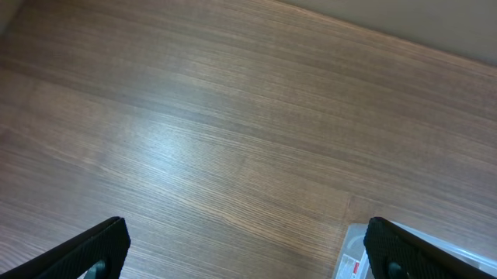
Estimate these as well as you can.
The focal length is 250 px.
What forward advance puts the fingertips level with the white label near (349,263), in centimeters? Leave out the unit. 16.3
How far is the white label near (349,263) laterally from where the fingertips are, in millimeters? 139 to the right
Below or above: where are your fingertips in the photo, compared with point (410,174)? below
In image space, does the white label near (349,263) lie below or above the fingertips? below
